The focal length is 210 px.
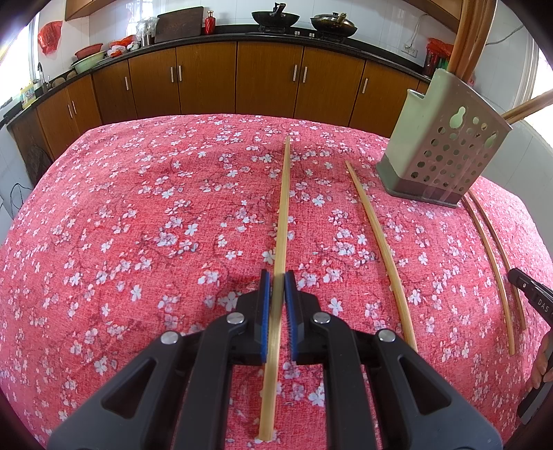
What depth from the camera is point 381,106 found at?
1.132 meters

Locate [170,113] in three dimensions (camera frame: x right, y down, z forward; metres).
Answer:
(-0.732, -0.784, 1.194)

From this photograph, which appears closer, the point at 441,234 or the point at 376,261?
the point at 376,261

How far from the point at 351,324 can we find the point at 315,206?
0.099m

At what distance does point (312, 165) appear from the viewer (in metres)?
0.210

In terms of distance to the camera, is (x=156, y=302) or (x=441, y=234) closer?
(x=156, y=302)

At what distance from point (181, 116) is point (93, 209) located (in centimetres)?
19.8

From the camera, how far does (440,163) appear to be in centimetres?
16.4

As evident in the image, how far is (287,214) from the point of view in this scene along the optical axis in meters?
0.161

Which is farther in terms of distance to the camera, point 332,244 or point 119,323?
point 332,244

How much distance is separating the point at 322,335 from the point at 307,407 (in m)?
0.057

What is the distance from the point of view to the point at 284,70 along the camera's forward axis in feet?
3.301

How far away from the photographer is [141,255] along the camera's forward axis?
12.8 centimetres

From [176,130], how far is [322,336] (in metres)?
0.281

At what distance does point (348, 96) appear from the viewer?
1.114m

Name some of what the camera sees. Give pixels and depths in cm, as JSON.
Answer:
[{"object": "floral tablecloth", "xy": [138, 225], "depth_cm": 14.3}, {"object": "bamboo chopstick", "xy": [282, 207], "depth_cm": 16.3}]

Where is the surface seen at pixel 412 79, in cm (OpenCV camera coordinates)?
(90.7, -96.9, 92.6)

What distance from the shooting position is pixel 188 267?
0.419ft
